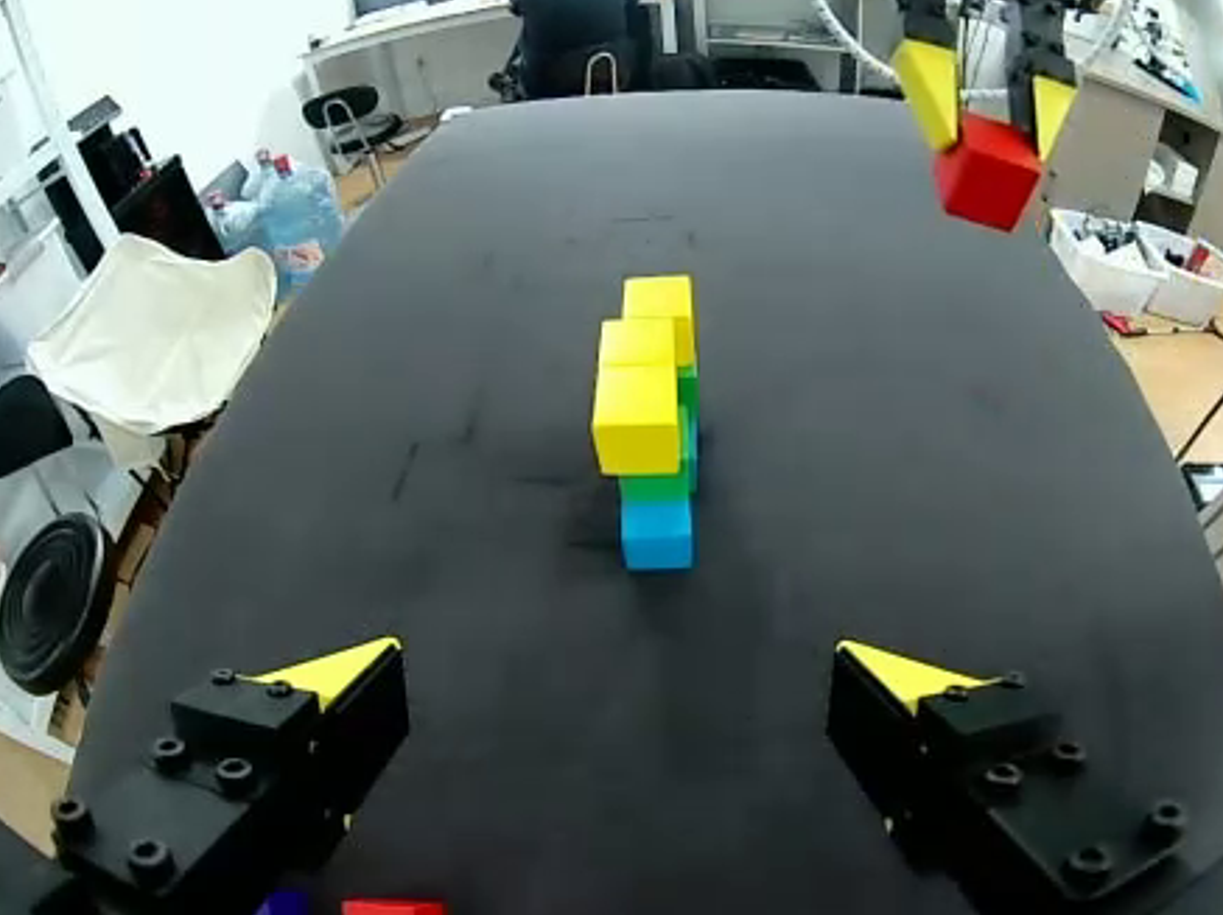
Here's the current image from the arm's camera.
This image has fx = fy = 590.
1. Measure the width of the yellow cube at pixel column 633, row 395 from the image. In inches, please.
1.2 in
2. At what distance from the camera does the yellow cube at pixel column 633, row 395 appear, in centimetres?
22.1 cm
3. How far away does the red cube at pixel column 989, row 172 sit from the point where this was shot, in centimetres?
15.6 cm
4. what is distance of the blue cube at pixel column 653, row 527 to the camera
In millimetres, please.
251 mm
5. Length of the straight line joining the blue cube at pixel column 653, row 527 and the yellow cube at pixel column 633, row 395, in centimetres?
6.3 cm
